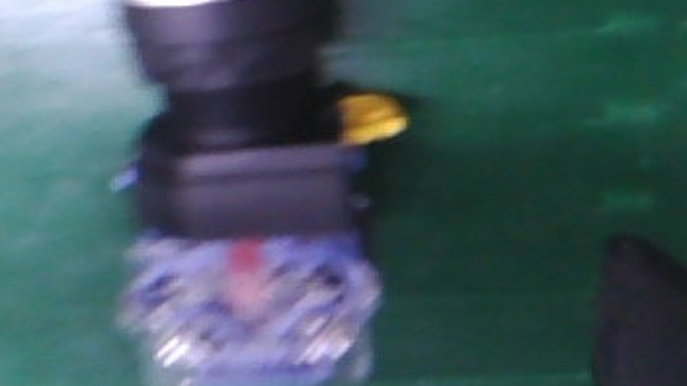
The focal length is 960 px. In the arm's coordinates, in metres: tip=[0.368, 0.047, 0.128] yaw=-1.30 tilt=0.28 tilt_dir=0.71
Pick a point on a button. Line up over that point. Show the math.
Button: at (237, 121)
Going straight down, the gripper lands at: (326, 210)
Gap right in the image ≈ -0.014 m
Gap up in the image ≈ 0.016 m
Image right, in the arm's axes = (cos(yaw), sin(yaw)) = (cos(-1.30), sin(-1.30)) = (0.267, -0.964)
Image up, in the arm's axes = (-sin(yaw), cos(yaw)) = (0.964, 0.267)
Move = gap right × image right + gap up × image up = -0.014 × (0.267, -0.964) + 0.016 × (0.964, 0.267) = (0.012, 0.018) m
Goal = tip + move = (0.368, 0.047) + (0.012, 0.018) = (0.380, 0.065) m
Length of the move = √(0.012² + 0.018²) = 0.022 m
Lined up before moving (within 0.02 m)? 0.022 ≥ 0.02, so no
